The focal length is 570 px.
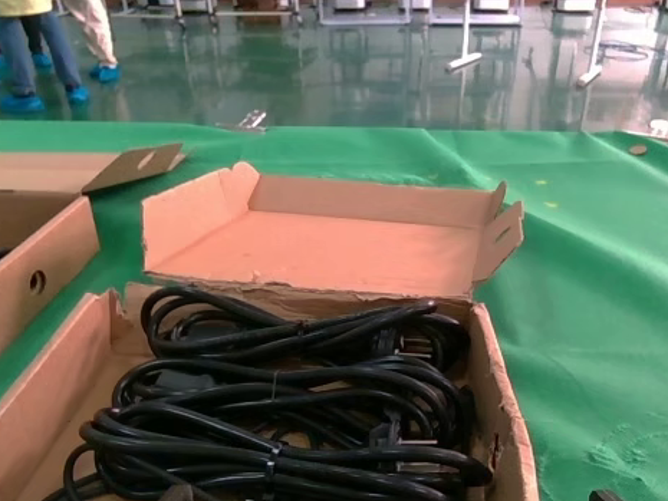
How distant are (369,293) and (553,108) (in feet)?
9.480

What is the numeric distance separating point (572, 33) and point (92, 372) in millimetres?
4510

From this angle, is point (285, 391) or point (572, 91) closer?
point (285, 391)

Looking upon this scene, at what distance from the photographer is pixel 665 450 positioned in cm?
28.1

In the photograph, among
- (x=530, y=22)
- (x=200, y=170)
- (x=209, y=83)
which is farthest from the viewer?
(x=530, y=22)

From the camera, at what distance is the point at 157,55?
4.231 meters

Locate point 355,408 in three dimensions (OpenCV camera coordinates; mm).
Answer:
(12, 84, 295)

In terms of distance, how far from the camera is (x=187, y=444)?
265mm

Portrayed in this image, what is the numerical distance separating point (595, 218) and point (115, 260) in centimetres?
42.1

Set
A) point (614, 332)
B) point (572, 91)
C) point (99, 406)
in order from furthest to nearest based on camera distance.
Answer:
point (572, 91), point (614, 332), point (99, 406)

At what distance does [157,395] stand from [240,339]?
0.176 feet

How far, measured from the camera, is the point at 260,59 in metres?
3.998

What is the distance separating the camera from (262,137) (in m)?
0.720

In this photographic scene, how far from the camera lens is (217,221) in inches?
19.50

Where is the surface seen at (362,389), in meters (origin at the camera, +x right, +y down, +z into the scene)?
(0.015, 0.072, 0.289)

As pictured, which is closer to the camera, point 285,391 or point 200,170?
point 285,391

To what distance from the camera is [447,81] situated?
337.0 centimetres

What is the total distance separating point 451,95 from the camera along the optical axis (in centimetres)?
316.5

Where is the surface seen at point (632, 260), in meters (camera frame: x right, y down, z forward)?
(0.237, 0.008, 0.430)

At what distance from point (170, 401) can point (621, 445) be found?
0.785 ft

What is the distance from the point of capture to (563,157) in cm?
62.5

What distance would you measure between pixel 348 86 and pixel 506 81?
3.080 ft

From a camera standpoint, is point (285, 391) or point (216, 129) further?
point (216, 129)
